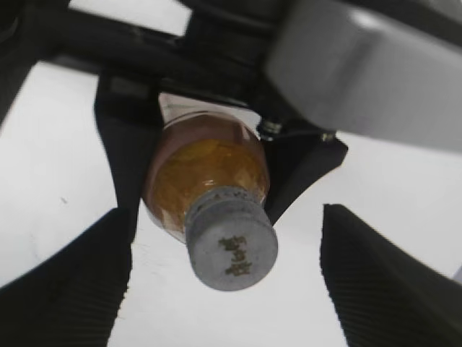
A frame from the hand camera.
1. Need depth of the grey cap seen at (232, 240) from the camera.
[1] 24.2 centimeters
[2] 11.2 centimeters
2
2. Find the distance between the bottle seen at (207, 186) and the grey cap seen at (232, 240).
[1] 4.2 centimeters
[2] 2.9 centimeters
2
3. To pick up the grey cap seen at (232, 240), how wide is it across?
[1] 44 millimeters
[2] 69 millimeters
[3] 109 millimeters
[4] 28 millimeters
4
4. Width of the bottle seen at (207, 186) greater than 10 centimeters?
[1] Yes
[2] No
2
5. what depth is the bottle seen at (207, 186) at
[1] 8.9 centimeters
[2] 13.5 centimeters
2
